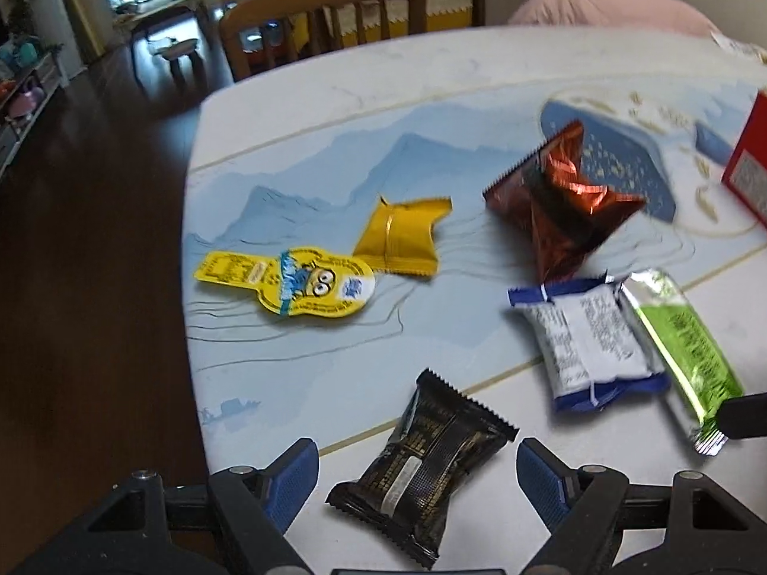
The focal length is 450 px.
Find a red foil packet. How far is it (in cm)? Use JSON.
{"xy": [546, 195], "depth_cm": 23.4}
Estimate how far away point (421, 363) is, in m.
0.241
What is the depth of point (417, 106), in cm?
38.7
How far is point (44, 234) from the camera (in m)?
1.436
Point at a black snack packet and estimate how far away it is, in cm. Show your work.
Pixel: (444, 433)
Endpoints: (380, 530), (467, 397)
Apparent size = sqrt((467 - 380)^2 + (530 - 397)^2) = 159 px
True size ≈ 7.3 cm
Depth = focal length * true size / apparent size = 450 * 7.3 / 159 = 20.7 cm
